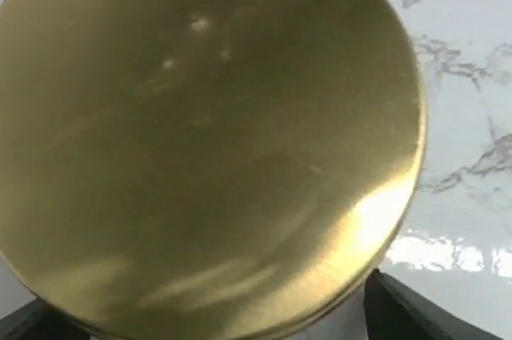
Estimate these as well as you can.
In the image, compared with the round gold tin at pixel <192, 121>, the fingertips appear lower.
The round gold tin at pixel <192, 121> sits 0.065 metres from the gripper's fingertips.
